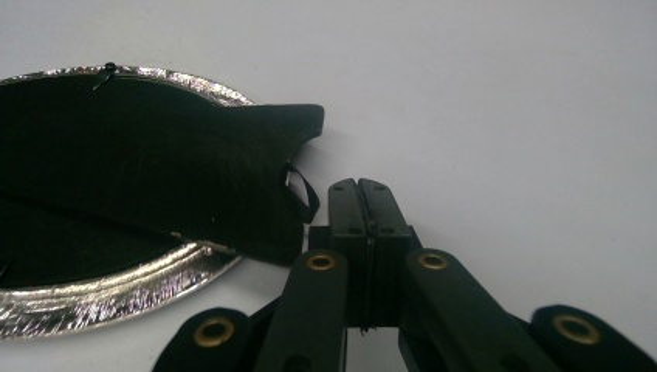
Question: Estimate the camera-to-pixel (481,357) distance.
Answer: approx. 45 mm

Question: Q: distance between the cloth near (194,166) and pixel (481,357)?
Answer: approx. 106 mm

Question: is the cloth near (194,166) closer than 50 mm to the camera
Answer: nope

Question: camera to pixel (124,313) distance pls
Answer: approx. 109 mm

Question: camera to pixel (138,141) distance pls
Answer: approx. 113 mm

